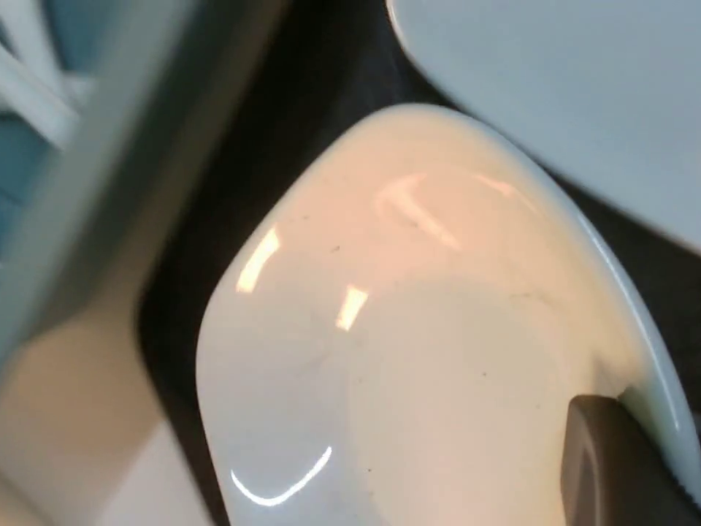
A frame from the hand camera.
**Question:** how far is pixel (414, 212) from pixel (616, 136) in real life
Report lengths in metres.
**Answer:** 0.105 metres

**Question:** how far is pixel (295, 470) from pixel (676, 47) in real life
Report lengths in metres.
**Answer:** 0.178 metres

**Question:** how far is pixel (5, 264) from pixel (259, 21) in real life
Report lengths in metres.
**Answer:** 0.116 metres

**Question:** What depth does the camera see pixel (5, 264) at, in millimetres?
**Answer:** 177 millimetres

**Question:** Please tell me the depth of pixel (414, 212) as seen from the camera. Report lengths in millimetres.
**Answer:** 150 millimetres

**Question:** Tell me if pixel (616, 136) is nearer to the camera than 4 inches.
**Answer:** no

